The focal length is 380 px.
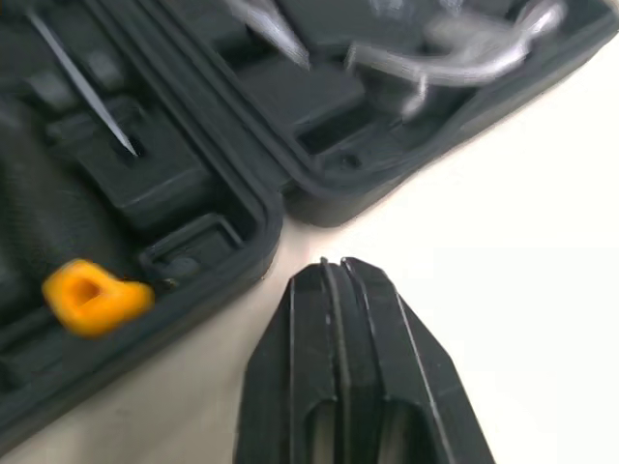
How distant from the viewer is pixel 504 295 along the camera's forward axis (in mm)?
124

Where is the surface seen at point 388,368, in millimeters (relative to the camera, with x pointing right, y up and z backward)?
(12, -21, -59)

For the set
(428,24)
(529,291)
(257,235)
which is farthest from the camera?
(428,24)

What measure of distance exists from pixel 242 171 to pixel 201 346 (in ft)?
0.17

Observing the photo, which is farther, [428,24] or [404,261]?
[428,24]

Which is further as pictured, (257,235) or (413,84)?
(413,84)

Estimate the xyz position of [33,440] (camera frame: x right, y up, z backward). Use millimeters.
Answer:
(-68, -51, -94)

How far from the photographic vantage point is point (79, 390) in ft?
0.28

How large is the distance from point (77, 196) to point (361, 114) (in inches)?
3.70

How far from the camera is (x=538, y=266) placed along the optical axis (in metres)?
0.13

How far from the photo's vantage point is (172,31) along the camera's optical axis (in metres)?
0.13

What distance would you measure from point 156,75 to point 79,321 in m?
0.08

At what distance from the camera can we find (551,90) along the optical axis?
6.66 inches

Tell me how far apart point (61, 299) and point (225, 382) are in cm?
4.7

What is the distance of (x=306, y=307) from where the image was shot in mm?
70

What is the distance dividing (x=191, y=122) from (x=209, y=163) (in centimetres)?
1.6

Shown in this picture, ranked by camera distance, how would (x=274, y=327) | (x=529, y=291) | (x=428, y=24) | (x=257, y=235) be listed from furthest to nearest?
(x=428, y=24) > (x=529, y=291) > (x=257, y=235) > (x=274, y=327)

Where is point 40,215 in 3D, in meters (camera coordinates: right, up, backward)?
(-0.073, 0.005, -0.103)

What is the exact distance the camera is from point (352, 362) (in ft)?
0.20

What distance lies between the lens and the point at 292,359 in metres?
0.06

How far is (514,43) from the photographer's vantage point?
148 mm

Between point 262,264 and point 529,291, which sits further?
point 529,291

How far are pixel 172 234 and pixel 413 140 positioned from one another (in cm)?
8.6
